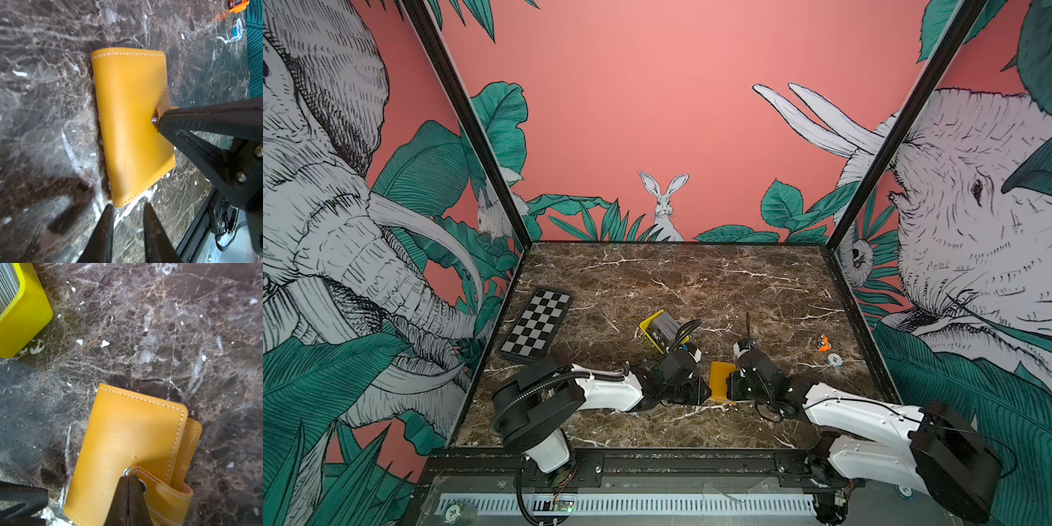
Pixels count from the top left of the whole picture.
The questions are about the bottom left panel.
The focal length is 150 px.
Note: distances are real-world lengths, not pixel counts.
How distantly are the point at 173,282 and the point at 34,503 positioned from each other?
0.639ft

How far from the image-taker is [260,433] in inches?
3.68

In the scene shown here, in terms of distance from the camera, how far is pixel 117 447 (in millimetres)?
103

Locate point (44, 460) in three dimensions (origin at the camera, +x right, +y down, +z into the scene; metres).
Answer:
(-0.088, 0.062, 0.144)

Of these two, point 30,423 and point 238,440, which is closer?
point 238,440

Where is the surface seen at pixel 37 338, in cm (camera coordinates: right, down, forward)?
(-10.5, -5.9, 16.4)

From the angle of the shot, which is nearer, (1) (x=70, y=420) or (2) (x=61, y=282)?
(1) (x=70, y=420)

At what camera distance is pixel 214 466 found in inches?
3.90

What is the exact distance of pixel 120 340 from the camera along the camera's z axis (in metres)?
0.13

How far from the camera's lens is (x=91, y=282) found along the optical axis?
14.8cm

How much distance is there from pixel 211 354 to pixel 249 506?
0.310ft

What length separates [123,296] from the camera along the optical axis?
0.441 ft

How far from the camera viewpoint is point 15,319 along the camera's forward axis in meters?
0.13

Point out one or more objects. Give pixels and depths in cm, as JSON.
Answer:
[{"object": "bright yellow tray", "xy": [9, 331], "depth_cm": 13.8}]

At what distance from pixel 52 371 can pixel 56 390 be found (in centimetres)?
2.1

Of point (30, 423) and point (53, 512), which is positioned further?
point (30, 423)

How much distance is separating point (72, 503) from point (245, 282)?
19.8cm

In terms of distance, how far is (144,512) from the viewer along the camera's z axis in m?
0.06
